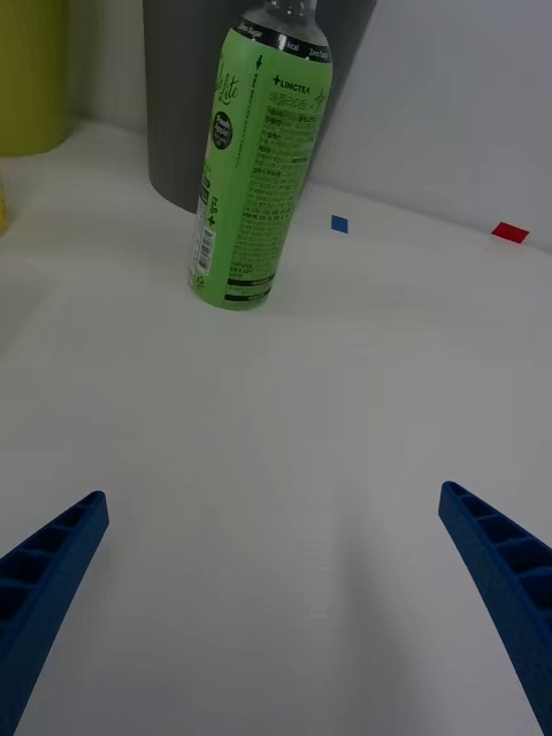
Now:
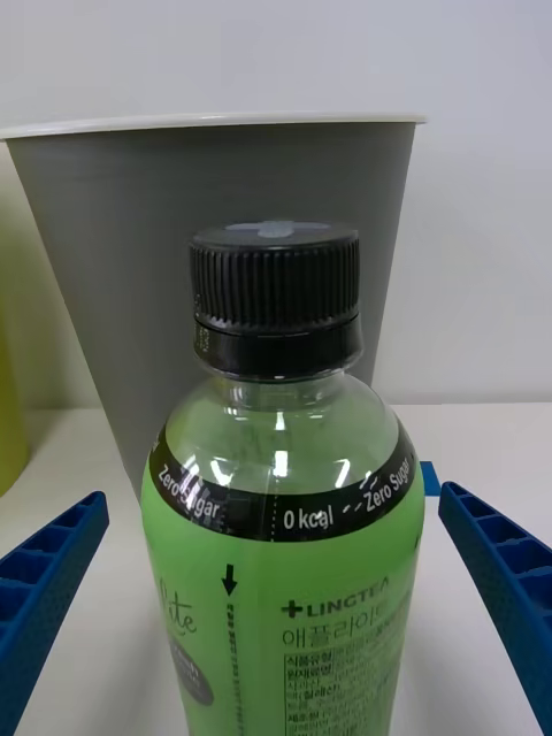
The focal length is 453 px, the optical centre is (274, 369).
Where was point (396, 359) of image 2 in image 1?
[347, 152]
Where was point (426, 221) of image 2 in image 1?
[399, 40]
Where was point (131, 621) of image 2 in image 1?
[146, 223]
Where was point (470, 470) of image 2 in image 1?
[370, 230]
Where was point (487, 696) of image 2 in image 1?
[333, 293]
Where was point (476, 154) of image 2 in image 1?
out of view
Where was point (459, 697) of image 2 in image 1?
[319, 290]
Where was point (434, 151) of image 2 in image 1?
out of view
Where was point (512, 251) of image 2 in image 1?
[450, 87]
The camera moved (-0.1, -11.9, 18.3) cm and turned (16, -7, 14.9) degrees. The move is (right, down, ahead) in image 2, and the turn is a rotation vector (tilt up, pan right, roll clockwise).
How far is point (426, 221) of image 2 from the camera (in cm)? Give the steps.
Match in image 1: (399, 40)
Lens distortion: small
Without the rotation = (399, 40) rotated by (-16, 7, -14.9) degrees = (372, 173)
Shift in x = 372 - 426 = -54 px
Pixels from centre = 372 - 274 = 98 px
Depth = (focal length * move right - pixels from centre * move ahead) / shift = (453 * (-0.1) - 98 * 18.3) / (-54) = (-45.3 - 1793.4) / (-54) = -1838.7 / (-54) = 34.1 cm
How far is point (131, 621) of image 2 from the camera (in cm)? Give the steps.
Match in image 1: (146, 223)
Lens distortion: small
Without the rotation = (146, 223) rotated by (-16, 7, -14.9) degrees = (193, 383)
Shift in y = 383 - 621 = -238 px
Pixels from centre = 383 - 369 = 14 px
Depth = (focal length * move down - pixels from centre * move ahead) / shift = (453 * (-11.9) - 14 * 18.3) / (-238) = (-5390.7 - 256.2) / (-238) = -5646.9 / (-238) = 23.7 cm
